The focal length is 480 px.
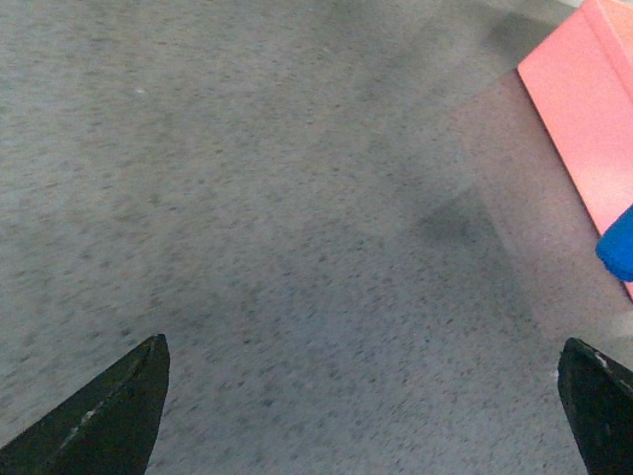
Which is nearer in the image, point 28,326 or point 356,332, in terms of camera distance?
point 28,326

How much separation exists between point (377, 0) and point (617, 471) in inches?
18.77

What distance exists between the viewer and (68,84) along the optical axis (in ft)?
0.847

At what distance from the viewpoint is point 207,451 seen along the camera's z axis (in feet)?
0.693

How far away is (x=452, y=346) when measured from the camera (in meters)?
0.315

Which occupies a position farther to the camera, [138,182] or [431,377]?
[431,377]

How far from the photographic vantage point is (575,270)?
438mm

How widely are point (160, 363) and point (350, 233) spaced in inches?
9.00

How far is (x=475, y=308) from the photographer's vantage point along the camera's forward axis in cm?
34.5

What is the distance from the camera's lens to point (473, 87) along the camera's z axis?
0.495 m

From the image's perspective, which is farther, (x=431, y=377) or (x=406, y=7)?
(x=406, y=7)

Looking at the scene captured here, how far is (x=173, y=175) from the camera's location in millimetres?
267

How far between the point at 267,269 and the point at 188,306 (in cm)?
5.2

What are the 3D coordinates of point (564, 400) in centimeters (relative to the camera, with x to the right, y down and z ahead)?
(5.1, 3.4, 9.7)

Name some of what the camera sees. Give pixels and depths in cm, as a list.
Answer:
- pink bin (607, 92): 45.4 cm

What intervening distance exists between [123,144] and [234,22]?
147 mm

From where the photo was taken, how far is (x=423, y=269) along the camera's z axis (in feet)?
1.098

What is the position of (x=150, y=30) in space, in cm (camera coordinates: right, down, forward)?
(-10.5, -13.0, 30.6)
